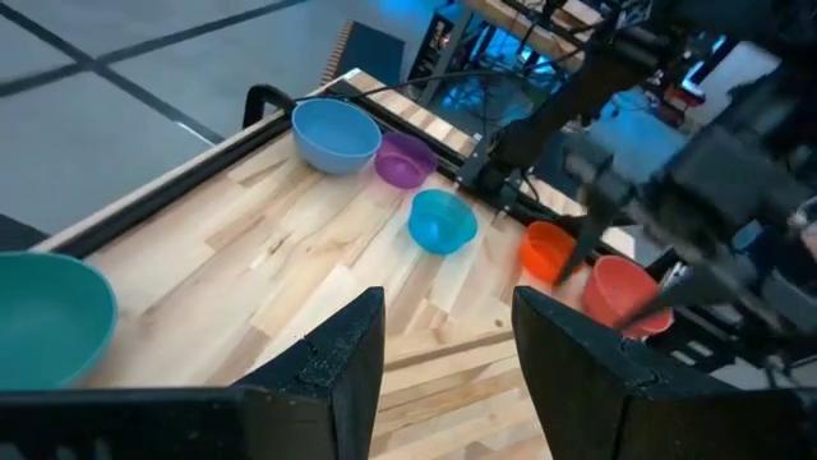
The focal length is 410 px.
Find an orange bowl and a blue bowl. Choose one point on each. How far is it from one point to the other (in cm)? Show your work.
Orange bowl: at (545, 248), depth ≈ 80.0 cm
Blue bowl: at (338, 136), depth ≈ 76.6 cm
Difference across the image ≈ 44.6 cm
Depth difference = 80.0 - 76.6 = 3.4 cm
Distance = √(difference across the image² + depth difference²) = √(44.6² + 3.4²) = 44.7 cm
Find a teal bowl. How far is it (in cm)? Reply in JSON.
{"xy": [58, 300], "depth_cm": 41.7}
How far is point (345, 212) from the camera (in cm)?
68.8
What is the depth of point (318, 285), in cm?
57.8
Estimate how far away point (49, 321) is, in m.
0.413
